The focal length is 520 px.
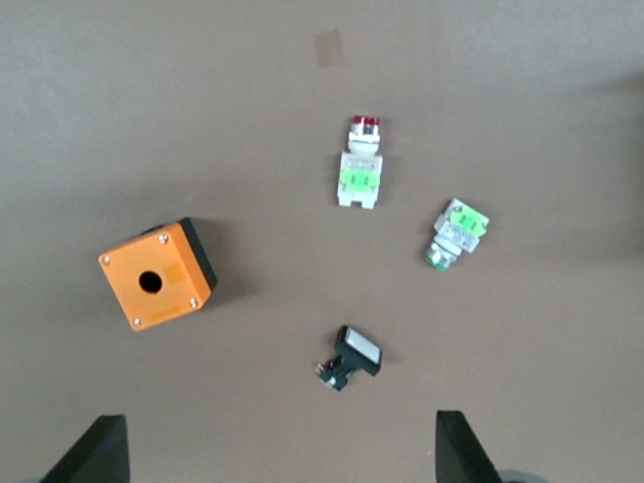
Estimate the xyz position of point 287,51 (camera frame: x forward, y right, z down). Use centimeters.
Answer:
(47.1, -3.1, -17.3)

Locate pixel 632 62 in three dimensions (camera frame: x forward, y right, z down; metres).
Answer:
(0.464, 0.279, -0.161)

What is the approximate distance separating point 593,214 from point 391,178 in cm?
19.8

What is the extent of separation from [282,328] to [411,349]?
13.5cm

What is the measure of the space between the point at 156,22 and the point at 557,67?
366 millimetres

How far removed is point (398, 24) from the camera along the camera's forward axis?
462 millimetres

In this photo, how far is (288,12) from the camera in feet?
1.52

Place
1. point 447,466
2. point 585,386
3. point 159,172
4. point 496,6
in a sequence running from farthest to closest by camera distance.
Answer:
point 585,386 > point 159,172 > point 496,6 > point 447,466

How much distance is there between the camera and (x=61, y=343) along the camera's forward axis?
0.56 m

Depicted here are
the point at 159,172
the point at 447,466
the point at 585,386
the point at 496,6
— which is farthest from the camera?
the point at 585,386

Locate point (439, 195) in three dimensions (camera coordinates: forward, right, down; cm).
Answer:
(50.1, 11.3, -4.4)

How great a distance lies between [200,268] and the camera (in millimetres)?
494

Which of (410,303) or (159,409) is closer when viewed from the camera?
(410,303)

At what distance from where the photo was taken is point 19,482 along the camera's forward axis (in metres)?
0.60

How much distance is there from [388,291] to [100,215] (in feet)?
0.98

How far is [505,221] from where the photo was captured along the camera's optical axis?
0.51m

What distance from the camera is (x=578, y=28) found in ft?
1.50

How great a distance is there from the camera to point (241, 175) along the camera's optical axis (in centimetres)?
50.2

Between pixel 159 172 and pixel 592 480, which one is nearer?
pixel 159 172

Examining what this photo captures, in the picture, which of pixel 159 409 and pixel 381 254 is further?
pixel 159 409

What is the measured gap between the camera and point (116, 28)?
1.543ft

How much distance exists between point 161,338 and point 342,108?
30.2cm

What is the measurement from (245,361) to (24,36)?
0.38 meters
